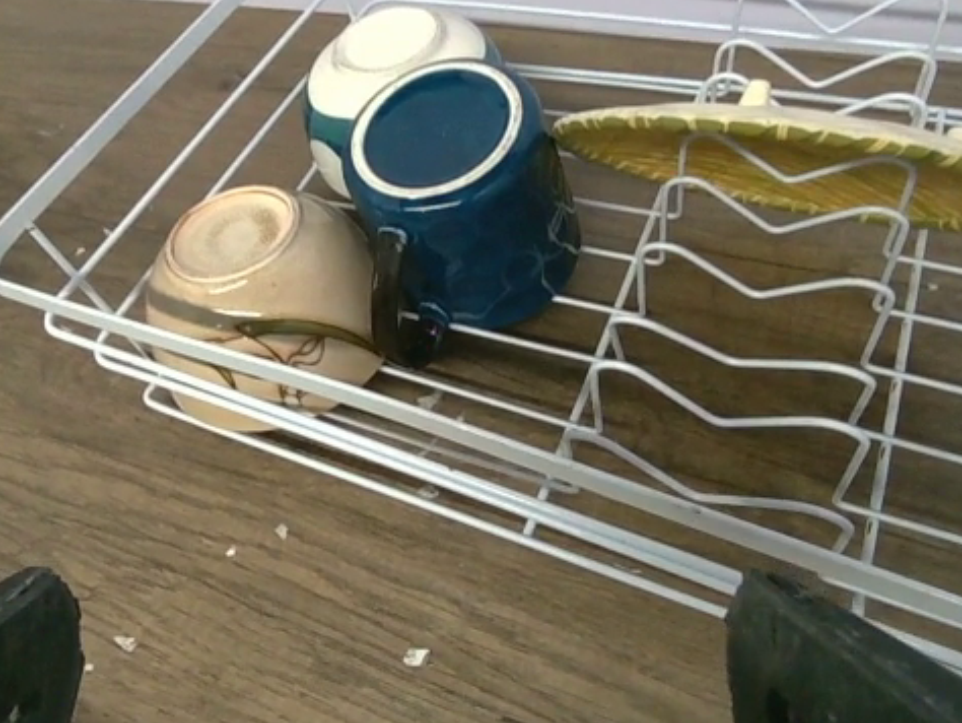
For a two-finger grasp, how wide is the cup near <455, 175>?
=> Approximately 0.087 metres
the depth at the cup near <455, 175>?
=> Approximately 0.298 metres
